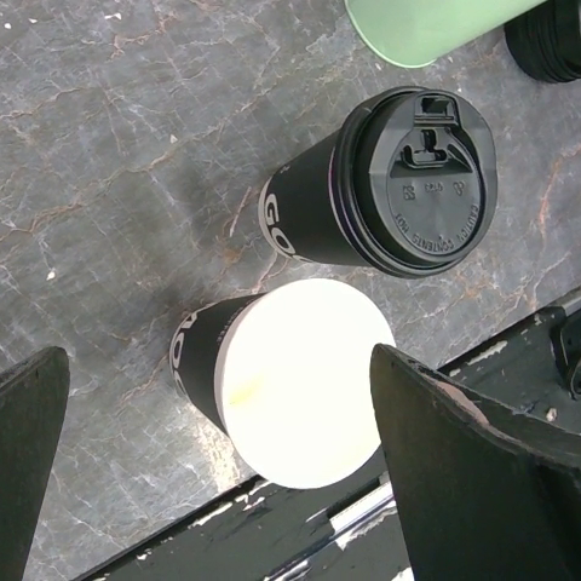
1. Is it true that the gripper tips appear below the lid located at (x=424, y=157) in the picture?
yes
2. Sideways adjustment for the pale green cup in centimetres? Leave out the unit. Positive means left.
-12.8
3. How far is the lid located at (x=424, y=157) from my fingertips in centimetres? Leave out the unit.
15.0
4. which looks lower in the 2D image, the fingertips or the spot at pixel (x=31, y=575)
the spot at pixel (x=31, y=575)
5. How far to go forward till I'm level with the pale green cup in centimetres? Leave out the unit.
26.7
